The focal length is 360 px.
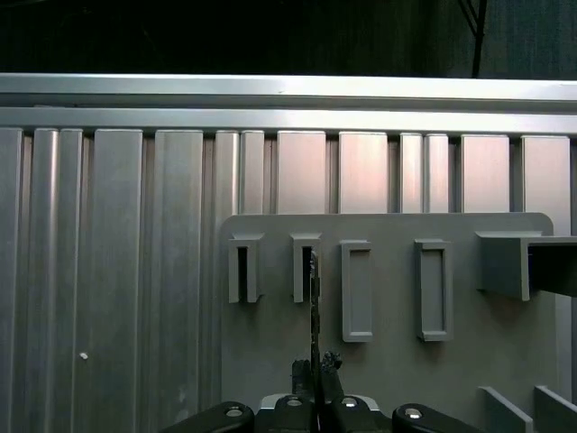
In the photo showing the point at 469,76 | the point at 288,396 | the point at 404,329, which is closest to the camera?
the point at 288,396

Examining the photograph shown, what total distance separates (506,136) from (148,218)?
237 millimetres

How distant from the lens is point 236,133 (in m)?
0.229

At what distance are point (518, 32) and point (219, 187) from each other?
1239 mm

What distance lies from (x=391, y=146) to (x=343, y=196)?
1.82 inches

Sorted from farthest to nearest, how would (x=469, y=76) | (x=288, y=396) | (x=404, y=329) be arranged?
(x=469, y=76), (x=404, y=329), (x=288, y=396)

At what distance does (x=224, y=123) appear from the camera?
0.228m

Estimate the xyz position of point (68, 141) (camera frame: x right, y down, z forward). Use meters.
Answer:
(-0.142, -0.052, 0.229)

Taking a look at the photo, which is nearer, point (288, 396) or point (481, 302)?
point (288, 396)

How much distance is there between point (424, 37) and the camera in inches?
41.35

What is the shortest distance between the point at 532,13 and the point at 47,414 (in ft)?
4.715

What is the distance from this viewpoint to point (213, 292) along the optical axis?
0.226 meters

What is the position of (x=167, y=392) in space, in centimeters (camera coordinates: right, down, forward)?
(-7.6, 10.9, 22.5)

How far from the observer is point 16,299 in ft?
0.736

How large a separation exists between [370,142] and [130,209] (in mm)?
159

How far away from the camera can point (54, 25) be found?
1.051 meters

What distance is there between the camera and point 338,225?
0.219 meters

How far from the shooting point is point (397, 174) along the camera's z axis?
9.08 inches

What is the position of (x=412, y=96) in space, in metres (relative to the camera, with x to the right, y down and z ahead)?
(0.080, -0.080, 0.228)

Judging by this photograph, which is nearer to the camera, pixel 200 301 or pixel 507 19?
pixel 200 301

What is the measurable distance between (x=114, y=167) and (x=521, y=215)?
0.260m

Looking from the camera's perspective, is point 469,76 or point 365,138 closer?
point 365,138

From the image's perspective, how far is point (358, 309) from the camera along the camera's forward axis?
21.1 centimetres
